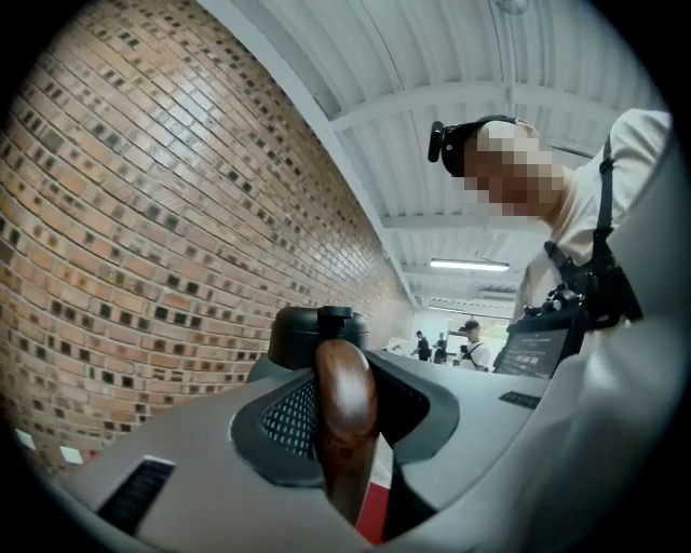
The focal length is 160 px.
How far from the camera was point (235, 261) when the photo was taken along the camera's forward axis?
637 mm

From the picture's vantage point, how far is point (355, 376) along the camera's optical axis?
8.0cm

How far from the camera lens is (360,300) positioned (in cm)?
172.3

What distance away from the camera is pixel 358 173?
1.763m

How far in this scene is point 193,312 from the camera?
1.610 feet

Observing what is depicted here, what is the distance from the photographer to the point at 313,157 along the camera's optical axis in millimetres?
969

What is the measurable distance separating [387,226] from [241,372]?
2.372 m

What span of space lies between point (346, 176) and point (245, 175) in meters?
0.939

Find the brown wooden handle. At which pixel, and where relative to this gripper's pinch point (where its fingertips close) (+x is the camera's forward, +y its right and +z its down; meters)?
(346, 416), offset (-0.042, -0.005, 0.023)

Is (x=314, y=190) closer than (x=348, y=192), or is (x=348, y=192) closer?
(x=314, y=190)

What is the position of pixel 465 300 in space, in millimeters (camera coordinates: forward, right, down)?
(3968, 3629, 887)

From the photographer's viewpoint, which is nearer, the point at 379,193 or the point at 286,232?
the point at 286,232

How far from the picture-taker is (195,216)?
18.79 inches

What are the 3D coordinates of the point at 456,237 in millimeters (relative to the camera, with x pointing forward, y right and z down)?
(2260, 1862, -531)

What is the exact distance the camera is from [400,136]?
3.914 ft

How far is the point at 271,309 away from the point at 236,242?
382mm

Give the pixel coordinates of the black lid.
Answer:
(315, 334)

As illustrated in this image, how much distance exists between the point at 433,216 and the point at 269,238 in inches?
84.14

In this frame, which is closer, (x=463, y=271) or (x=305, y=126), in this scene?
(x=305, y=126)
